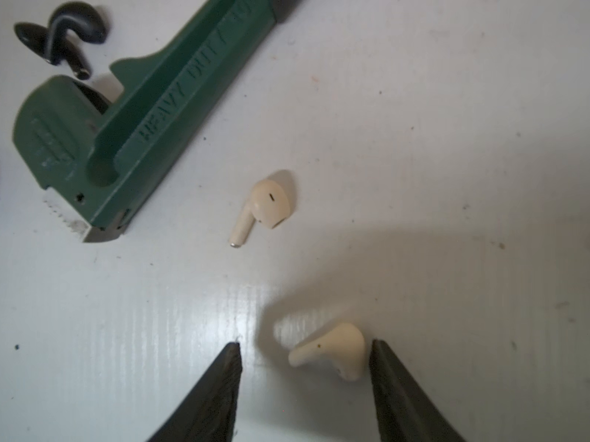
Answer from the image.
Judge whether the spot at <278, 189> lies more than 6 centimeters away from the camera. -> Yes
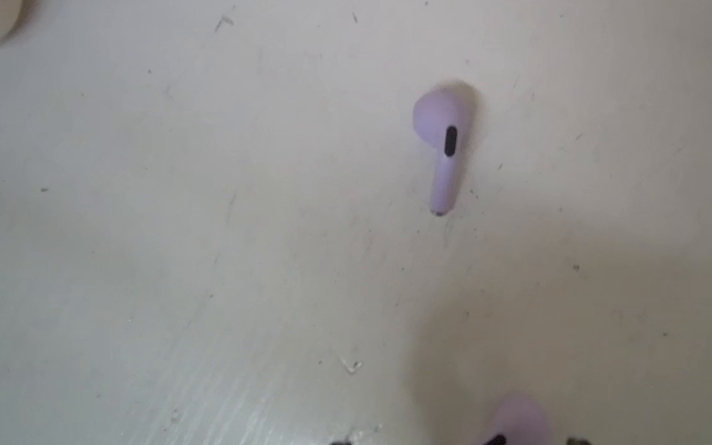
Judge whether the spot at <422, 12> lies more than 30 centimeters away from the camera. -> No
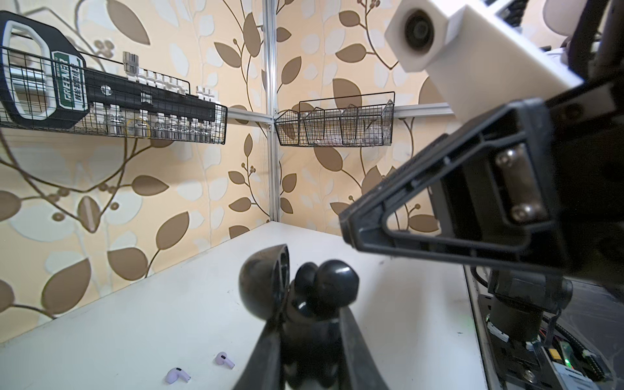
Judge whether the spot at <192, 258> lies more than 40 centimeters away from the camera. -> Yes
